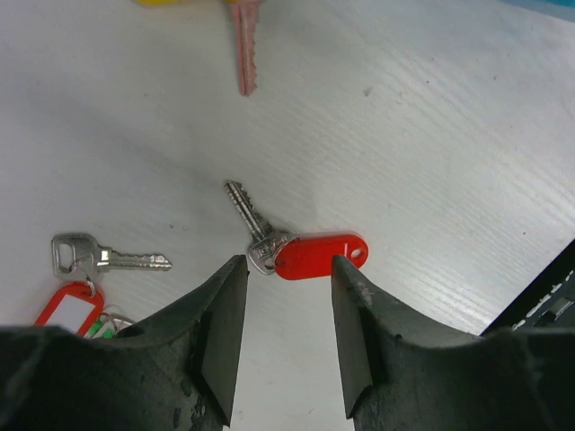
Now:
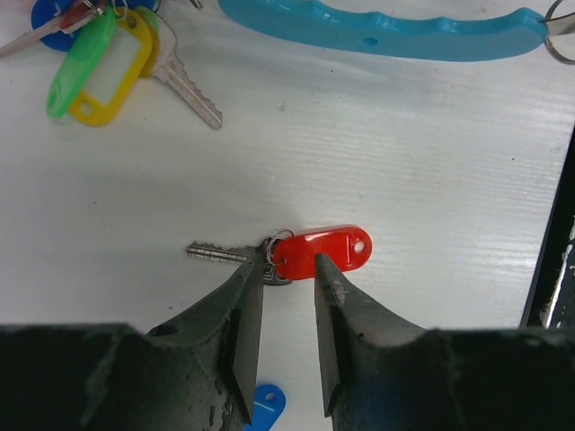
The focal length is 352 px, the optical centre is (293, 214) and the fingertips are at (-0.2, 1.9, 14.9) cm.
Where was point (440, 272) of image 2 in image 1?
[416, 298]
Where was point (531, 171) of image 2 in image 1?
[531, 249]
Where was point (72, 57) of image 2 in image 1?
out of view
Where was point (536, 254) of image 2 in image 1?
[496, 316]
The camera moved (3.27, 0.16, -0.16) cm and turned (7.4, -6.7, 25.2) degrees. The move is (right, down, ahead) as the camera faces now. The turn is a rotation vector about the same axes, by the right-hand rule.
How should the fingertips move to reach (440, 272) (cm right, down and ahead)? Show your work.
In image 1: (416, 298)
Lens distortion: small
Corrected for the turn = (416, 298) rotated by (-7.4, 6.7, -25.2) degrees = (505, 276)
Disparity in x = 505 - 440 = 65 px
Pixels from centre = 505 - 293 = 212 px
Depth = (focal length * move right - pixels from centre * move ahead) / disparity = (352 * 3.27 - 212 * (-0.16)) / 65 = (1151.04 - (-33.92)) / 65 = 1184.96 / 65 = 18.2 cm
Right of the camera = (x - centre x) * depth / focal length = (440 - 293) * 18.2 / 352 = 7.6 cm
Down from the camera = (y - centre y) * depth / focal length = (272 - 214) * 18.2 / 352 = 3.0 cm
Offset = (right, down, depth) - fingertips = (7.6, 3.0, 18.2) - (-0.2, 1.9, 14.9) = (7.8, 1.1, 3.3) cm
Is that point where the fingertips would close? no
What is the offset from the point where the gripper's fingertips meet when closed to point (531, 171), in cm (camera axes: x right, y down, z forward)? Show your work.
In image 1: (531, 249)
Lens distortion: small
Corrected for the turn = (531, 249) rotated by (-7.4, 6.7, -25.2) degrees = (597, 174)
Disparity in x = 597 - 531 = 66 px
Pixels from centre = 597 - 293 = 304 px
Depth = (focal length * move right - pixels from centre * move ahead) / disparity = (352 * 3.27 - 304 * (-0.16)) / 66 = (1151.04 - (-48.64)) / 66 = 1199.68 / 66 = 18.2 cm
Right of the camera ~ 12.5 cm
Down from the camera ~ -2.3 cm
Offset = (right, down, depth) - fingertips = (12.5, -2.3, 18.2) - (-0.2, 1.9, 14.9) = (12.7, -4.2, 3.3) cm
Is that point where the fingertips would close? no
